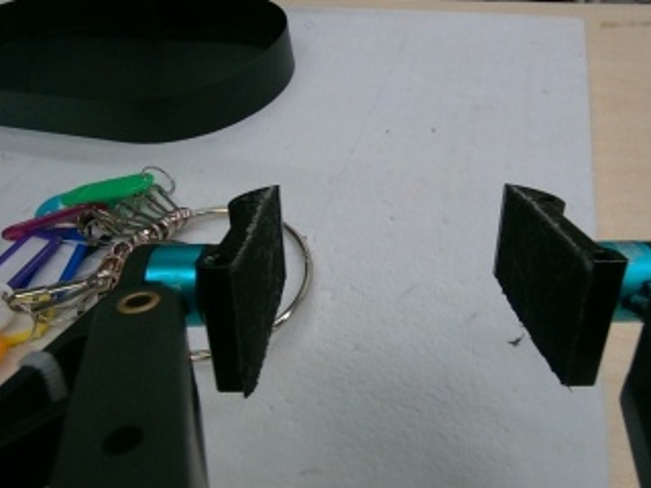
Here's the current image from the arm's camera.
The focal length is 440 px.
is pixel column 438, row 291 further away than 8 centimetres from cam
yep

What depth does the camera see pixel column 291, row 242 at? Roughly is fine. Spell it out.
twenty centimetres

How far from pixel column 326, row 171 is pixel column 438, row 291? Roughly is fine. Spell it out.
nine centimetres

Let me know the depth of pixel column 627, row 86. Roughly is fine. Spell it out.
twenty-seven centimetres

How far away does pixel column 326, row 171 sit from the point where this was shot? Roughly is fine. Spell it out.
twenty-three centimetres

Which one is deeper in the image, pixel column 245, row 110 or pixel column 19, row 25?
pixel column 19, row 25

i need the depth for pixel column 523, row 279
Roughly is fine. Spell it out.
ten centimetres

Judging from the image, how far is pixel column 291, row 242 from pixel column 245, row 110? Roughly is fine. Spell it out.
eleven centimetres

